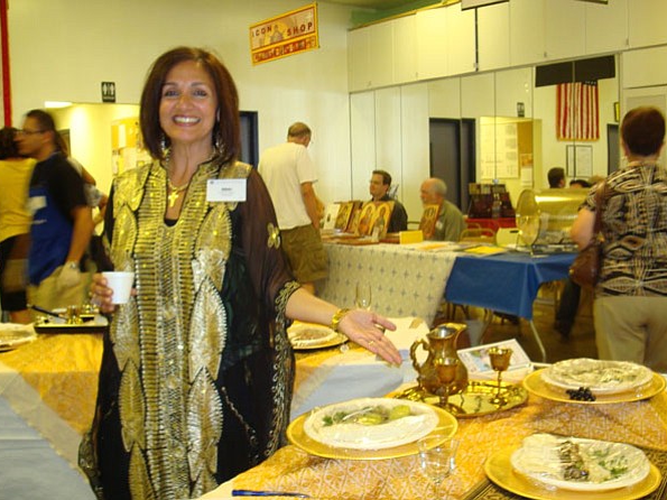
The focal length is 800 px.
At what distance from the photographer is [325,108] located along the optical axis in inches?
416

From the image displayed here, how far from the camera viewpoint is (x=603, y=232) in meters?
3.27

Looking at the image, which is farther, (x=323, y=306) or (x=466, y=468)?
(x=323, y=306)

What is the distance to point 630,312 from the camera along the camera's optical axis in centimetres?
319

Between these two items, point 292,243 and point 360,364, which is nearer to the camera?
point 360,364

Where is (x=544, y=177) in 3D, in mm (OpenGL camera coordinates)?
(2311, 793, -8704)

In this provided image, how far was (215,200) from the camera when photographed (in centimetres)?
192

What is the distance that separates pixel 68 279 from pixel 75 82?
684 centimetres

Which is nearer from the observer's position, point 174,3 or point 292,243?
point 292,243

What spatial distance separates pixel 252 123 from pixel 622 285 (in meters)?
7.33

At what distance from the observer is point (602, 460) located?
4.57 ft

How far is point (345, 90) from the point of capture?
35.4 feet

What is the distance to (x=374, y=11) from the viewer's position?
11.0 metres

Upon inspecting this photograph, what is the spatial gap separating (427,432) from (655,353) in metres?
2.12

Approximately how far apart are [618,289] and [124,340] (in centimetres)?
211

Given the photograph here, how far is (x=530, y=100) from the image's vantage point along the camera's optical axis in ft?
28.2

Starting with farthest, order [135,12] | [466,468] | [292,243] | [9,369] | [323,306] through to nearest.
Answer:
[135,12]
[292,243]
[9,369]
[323,306]
[466,468]

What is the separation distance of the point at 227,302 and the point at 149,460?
41 cm

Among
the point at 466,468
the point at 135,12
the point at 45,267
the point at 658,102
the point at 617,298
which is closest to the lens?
the point at 466,468

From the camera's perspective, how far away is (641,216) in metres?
3.16

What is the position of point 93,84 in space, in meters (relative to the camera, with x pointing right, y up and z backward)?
(-2.55, 1.76, -8.51)

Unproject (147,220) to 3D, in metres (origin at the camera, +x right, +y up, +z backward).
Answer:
(-0.45, 0.07, -1.93)

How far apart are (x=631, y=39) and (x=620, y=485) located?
274 inches
